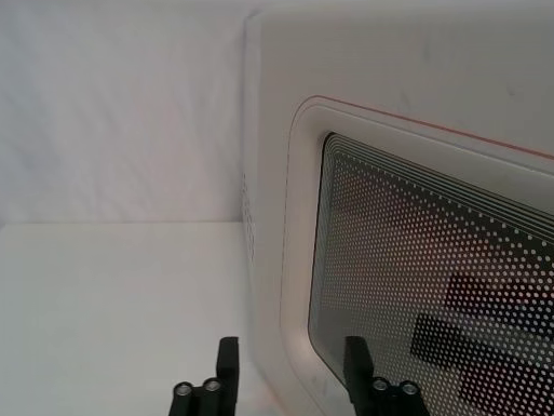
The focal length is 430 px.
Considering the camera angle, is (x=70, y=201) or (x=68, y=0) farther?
(x=70, y=201)

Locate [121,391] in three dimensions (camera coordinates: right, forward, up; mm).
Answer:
(-111, 303, -132)

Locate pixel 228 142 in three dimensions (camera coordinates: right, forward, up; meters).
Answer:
(-0.063, 0.550, 0.085)

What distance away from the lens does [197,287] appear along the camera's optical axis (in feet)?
1.425

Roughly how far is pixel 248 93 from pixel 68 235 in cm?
28.4

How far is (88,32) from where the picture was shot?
1.560ft

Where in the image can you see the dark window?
[458, 292]

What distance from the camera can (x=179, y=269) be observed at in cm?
46.5

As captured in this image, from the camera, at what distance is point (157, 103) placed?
0.518 m

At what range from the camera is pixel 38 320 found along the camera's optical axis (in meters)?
0.372

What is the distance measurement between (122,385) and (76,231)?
0.940 feet

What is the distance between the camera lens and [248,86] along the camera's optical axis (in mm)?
499

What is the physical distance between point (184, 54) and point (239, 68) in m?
0.066

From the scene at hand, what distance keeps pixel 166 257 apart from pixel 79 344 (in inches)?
6.19

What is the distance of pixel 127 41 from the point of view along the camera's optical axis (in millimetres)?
485

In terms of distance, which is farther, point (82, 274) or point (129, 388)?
point (82, 274)

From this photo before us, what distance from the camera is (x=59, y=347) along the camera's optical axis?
343mm

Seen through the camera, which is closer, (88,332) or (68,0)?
(88,332)
